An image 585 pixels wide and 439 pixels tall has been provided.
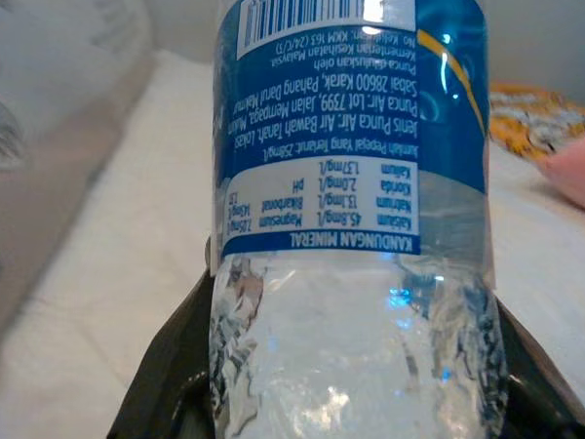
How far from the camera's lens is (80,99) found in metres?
0.460

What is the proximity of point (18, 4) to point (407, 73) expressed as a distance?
1.436 ft

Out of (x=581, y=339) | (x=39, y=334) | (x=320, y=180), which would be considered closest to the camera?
(x=320, y=180)

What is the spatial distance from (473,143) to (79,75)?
0.512 metres

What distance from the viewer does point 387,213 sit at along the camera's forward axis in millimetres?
61

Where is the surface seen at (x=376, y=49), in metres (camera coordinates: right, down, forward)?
(0.014, -0.028, 0.064)

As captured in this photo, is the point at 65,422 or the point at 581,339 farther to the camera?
the point at 581,339

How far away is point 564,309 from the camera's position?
1.344ft

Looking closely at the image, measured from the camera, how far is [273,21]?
68mm

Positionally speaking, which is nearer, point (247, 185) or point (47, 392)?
point (247, 185)

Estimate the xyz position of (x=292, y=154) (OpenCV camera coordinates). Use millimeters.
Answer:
(0, -10, 64)

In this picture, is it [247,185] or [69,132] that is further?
[69,132]

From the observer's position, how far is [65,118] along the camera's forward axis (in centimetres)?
41.6

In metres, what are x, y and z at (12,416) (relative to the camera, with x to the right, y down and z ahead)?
(-0.165, 0.115, 0.237)

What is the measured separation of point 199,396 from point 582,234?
64.5 centimetres

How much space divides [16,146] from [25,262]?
96 mm

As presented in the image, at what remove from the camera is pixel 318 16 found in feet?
0.214

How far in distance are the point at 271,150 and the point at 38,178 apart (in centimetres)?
34.9

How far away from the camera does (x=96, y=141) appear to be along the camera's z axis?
1.584 ft

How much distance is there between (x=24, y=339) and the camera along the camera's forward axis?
0.899 feet

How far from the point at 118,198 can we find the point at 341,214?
44.2 centimetres

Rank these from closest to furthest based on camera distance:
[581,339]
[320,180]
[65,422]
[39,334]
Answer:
[320,180]
[65,422]
[39,334]
[581,339]

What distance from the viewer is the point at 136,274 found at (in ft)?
1.147
